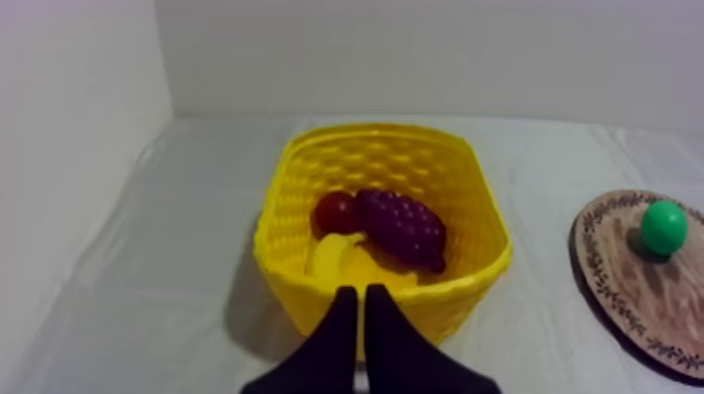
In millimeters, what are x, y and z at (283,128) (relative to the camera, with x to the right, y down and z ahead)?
(-111, -118, 649)

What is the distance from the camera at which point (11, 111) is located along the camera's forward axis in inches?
11.56

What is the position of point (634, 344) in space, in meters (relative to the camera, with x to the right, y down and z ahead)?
(0.267, 0.135, 0.296)

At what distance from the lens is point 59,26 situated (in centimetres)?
35.0

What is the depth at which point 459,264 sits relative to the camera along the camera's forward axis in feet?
1.194

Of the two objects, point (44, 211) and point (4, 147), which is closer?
point (4, 147)

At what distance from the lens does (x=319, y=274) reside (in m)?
0.357

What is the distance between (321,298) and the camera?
256 millimetres

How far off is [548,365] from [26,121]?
56.0cm

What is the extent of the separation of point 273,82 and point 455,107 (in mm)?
316

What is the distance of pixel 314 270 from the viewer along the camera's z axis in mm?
359

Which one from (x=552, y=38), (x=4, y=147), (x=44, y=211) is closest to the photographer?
(x=4, y=147)

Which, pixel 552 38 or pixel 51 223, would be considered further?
pixel 552 38

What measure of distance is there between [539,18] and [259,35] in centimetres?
47.2

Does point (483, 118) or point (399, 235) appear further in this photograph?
point (483, 118)

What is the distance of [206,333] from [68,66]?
0.355m

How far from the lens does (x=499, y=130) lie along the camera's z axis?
630 millimetres

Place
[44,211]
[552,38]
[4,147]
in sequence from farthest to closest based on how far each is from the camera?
[552,38], [44,211], [4,147]

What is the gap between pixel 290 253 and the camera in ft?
1.196

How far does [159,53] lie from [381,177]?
1.550 feet

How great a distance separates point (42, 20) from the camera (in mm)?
317

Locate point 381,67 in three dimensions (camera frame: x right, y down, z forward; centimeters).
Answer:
(5.0, -22.1, 64.7)

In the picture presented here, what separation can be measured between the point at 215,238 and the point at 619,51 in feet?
2.424
